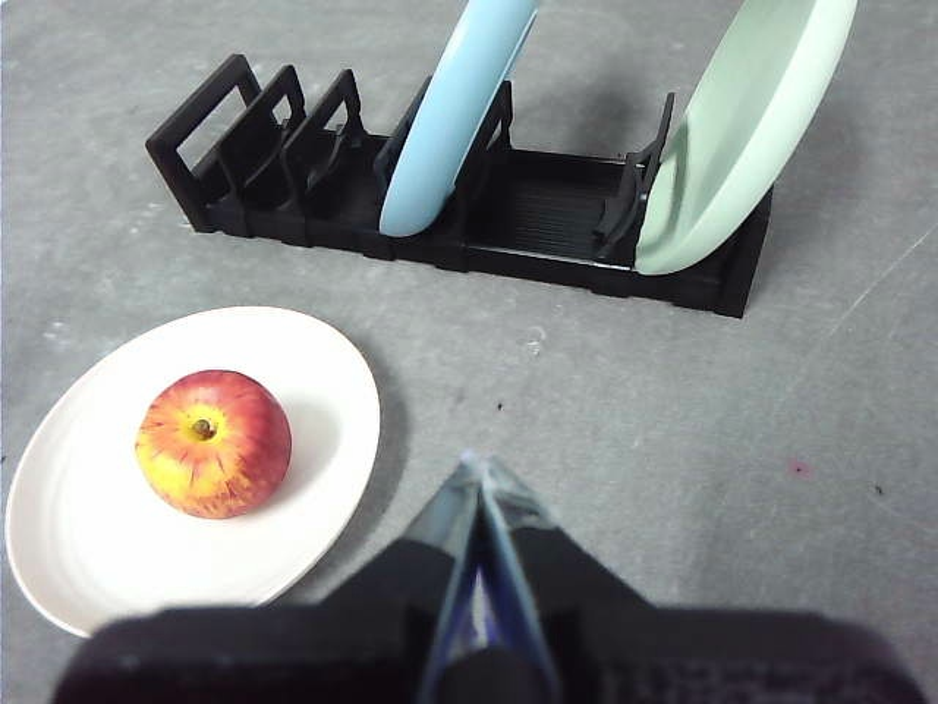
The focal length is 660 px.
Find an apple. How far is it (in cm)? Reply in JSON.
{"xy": [213, 436], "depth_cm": 32.0}
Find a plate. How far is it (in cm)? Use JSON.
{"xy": [98, 550], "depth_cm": 34.4}
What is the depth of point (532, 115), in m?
0.554
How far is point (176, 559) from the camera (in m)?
0.341
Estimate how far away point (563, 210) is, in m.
0.470
